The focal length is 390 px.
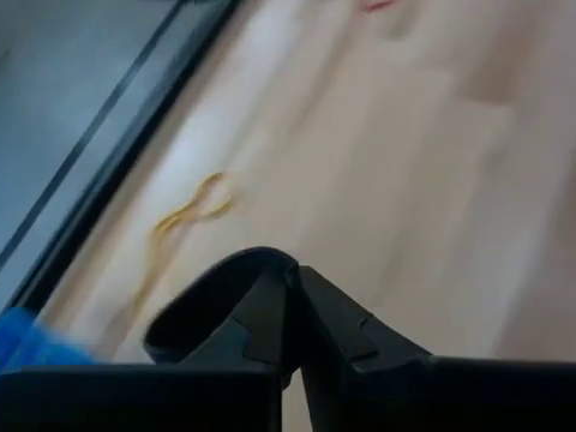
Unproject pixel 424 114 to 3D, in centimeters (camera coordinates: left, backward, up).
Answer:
(-9.9, -29.5, 7.5)

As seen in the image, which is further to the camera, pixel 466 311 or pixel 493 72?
pixel 493 72

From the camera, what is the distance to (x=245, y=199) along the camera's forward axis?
31.0 cm

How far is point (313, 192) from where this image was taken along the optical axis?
0.295 meters

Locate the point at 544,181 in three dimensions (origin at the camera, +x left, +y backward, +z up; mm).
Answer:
(-157, -253, 21)

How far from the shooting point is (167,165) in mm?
349

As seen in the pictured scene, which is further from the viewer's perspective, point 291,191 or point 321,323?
point 291,191

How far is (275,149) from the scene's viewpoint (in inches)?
12.67

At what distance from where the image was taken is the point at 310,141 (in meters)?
0.315

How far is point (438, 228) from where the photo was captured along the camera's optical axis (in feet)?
0.849

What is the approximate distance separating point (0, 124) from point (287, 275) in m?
2.517

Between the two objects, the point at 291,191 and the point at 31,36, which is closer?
the point at 291,191

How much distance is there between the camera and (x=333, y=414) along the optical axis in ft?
0.227

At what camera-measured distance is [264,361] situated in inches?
2.26

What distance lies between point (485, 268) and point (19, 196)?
2017 millimetres

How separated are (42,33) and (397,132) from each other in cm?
273.7

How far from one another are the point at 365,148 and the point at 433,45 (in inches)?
4.09

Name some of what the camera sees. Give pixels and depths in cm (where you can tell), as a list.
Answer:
- black frame rail [119,171]: 35.0 cm
- yellow-orange rubber band [183,219]
